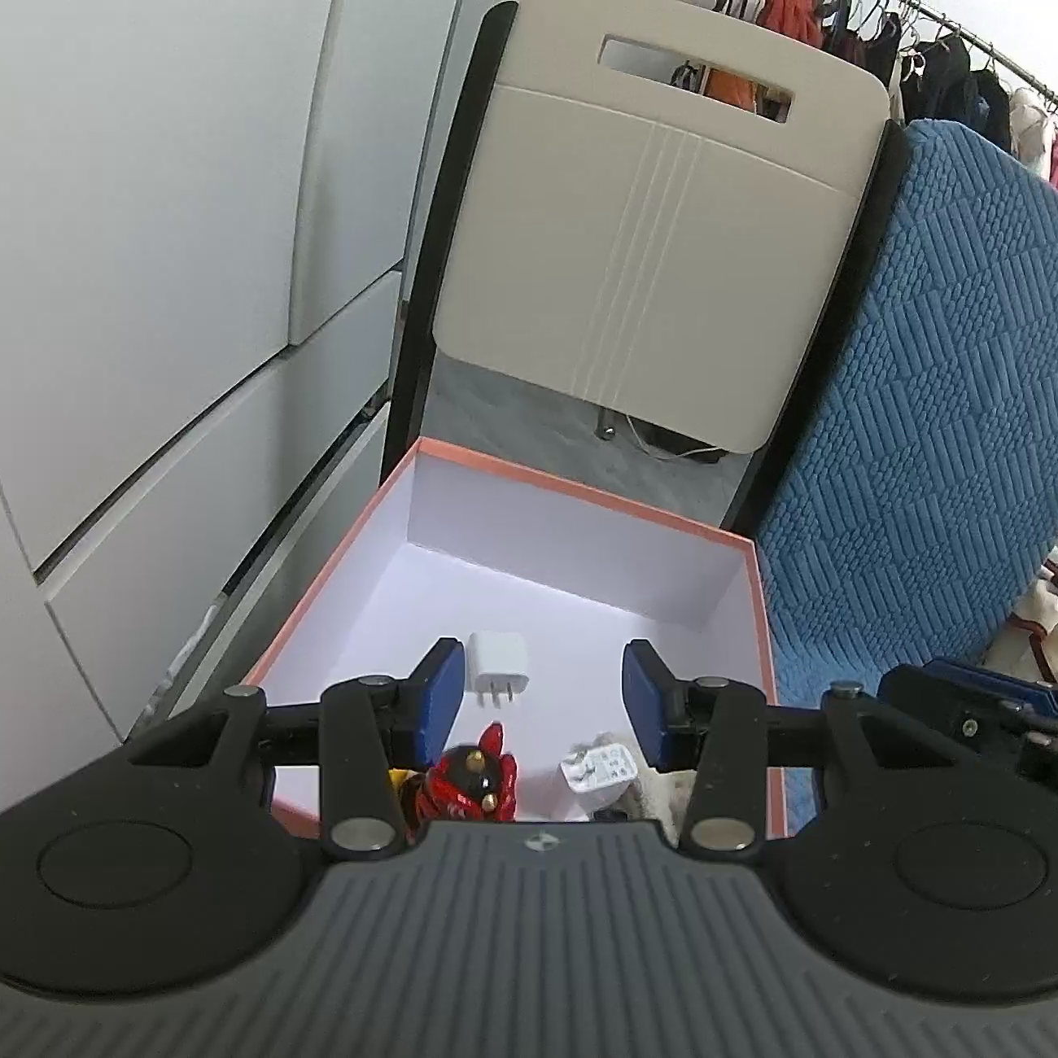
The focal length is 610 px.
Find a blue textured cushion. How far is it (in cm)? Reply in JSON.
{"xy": [945, 408], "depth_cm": 45.0}
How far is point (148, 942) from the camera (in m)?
0.04
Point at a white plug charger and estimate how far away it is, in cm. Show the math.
Location: (499, 670)
Opposite edges: (497, 632), (497, 709)
Size in the image = 709 − 632 = 77 px
Actual size ≈ 6.1 cm
Distance from the camera = focal length × actual size / size in the image = 610 × 6.1 / 77 = 48.3 cm
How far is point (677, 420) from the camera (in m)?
0.49
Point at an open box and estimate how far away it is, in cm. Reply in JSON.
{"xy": [570, 489], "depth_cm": 51.1}
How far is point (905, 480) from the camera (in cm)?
48.9
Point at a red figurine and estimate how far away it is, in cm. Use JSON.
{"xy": [474, 780], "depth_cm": 31.3}
